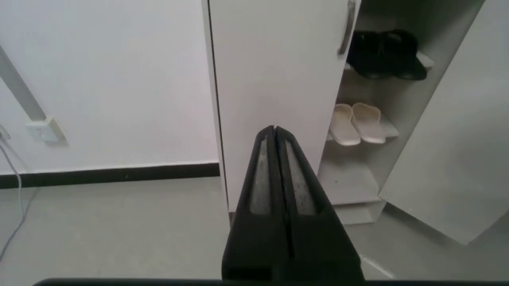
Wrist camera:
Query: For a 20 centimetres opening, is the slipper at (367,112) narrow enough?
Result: yes
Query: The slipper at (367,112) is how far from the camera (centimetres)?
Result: Depth: 74.9 centimetres.
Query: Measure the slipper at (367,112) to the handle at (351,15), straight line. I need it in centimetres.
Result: My estimate is 38.5 centimetres.
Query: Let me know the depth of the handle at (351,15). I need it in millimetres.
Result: Somewhere near 423 millimetres.
